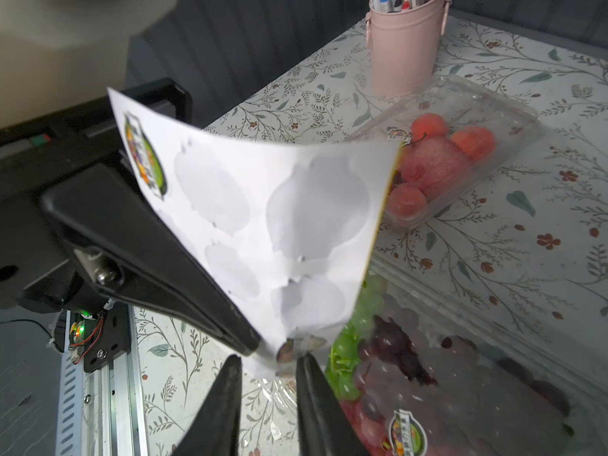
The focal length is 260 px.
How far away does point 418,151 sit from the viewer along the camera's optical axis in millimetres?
300

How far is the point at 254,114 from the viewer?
50.7cm

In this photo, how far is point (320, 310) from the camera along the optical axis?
7.2cm

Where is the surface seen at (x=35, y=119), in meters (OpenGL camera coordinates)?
(-0.086, 0.033, -0.071)

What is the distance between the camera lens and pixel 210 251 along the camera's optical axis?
0.075m

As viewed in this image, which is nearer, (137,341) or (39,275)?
(39,275)

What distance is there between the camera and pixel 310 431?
68 mm

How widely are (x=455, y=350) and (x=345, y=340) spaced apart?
0.084 meters

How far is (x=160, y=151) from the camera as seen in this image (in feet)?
0.202

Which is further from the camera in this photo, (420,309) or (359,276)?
(420,309)

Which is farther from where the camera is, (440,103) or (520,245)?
(440,103)

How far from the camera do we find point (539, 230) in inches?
11.41

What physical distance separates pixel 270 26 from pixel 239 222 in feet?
2.050

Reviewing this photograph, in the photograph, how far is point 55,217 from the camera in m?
0.064

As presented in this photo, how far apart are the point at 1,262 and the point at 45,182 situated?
31mm

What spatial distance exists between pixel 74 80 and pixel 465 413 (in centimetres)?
26.5

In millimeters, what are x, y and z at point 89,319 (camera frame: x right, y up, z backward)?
(-323, -128, -347)

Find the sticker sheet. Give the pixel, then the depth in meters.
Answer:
[274,205], 0.052 meters
